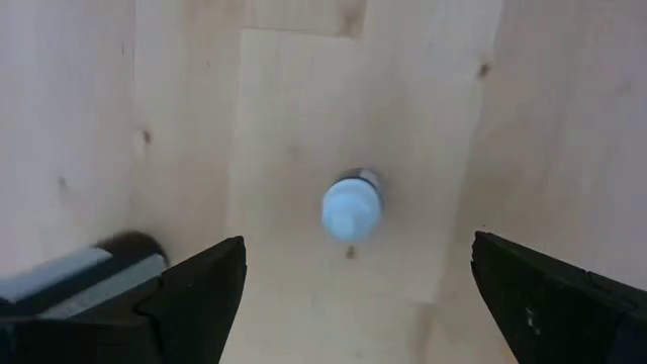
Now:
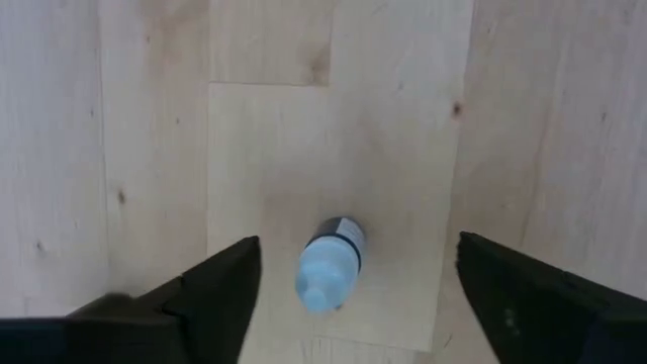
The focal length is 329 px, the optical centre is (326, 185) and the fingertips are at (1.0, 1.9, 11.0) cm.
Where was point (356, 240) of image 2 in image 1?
[375, 188]
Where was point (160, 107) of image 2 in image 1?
[192, 50]
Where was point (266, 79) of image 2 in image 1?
[299, 27]
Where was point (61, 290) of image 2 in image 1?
[80, 223]
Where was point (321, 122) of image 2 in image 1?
[350, 75]
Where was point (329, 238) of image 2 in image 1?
[353, 180]
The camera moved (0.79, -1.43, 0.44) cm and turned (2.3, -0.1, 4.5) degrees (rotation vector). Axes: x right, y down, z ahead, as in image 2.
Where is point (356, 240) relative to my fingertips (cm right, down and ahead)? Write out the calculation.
Same point in image 1: (375, 188)
Lens distortion: small
Corrected for the turn = (375, 188) rotated by (-2.3, 0.1, -4.5) degrees = (376, 197)
Parallax in y = 197 - 240 = -43 px
Pixels from centre = 197 - 185 = 12 px
Depth = (focal length · move down - pixels from centre · move ahead) / parallax = (329 · (-1.43) - 12 · 0.44) / (-43) = (-470.47 - 5.28) / (-43) = -475.75 / (-43) = 11.1 cm
Right of the camera = (x - centre x) · depth / focal length = (356 - 326) · 11.1 / 329 = 1.0 cm
Down from the camera = (y - centre y) · depth / focal length = (240 - 185) · 11.1 / 329 = 1.9 cm
From the fingertips = (right, down, depth) - fingertips = (1.0, 1.9, 11.1) - (1.0, 1.9, 11.0) = (0.0, 0.0, 0.1) cm
If I closed now, would that point be between the fingertips? yes
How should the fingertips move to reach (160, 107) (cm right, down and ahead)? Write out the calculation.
Same point in image 1: (192, 50)
Lens distortion: small
Corrected for the turn = (192, 50) rotated by (-2.3, 0.1, -4.5) degrees = (185, 76)
Parallax in y = 76 - 107 = -31 px
Pixels from centre = 76 - 185 = -109 px
Depth = (focal length · move down - pixels from centre · move ahead) / parallax = (329 · (-1.43) - (-109) · 0.44) / (-31) = (-470.47 - (-47.96)) / (-31) = -422.51 / (-31) = 13.6 cm
Right of the camera = (x - centre x) · depth / focal length = (160 - 326) · 13.6 / 329 = -6.9 cm
Down from the camera = (y - centre y) · depth / focal length = (107 - 185) · 13.6 / 329 = -3.2 cm
From the fingertips = (right, down, depth) - fingertips = (-6.9, -3.2, 13.6) - (1.0, 1.9, 11.0) = (-7.9, -5.1, 2.6) cm
If I closed now, would that point be between the fingertips? no
